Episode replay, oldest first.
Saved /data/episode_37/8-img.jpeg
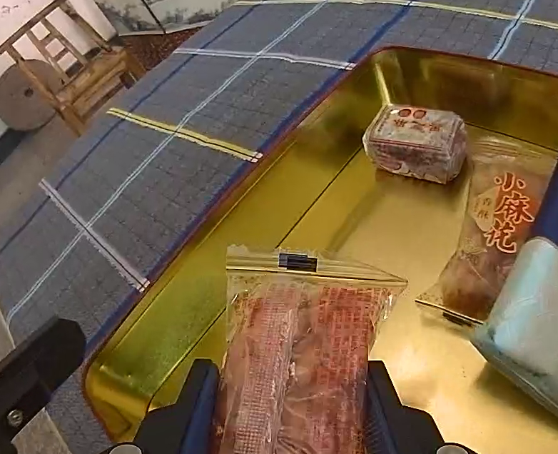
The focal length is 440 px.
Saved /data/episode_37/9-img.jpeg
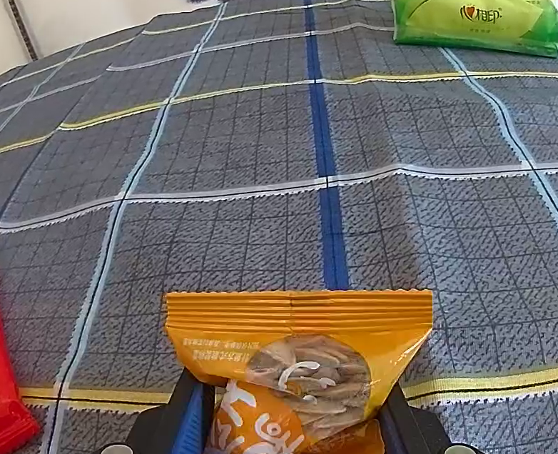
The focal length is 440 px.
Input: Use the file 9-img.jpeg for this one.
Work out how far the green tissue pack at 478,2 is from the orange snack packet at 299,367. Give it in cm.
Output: 31.0
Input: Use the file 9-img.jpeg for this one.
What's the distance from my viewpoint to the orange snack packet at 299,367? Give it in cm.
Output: 9.2
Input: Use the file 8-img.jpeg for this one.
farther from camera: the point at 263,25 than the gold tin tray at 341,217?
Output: Yes.
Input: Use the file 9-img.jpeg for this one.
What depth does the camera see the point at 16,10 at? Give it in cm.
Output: 64.0
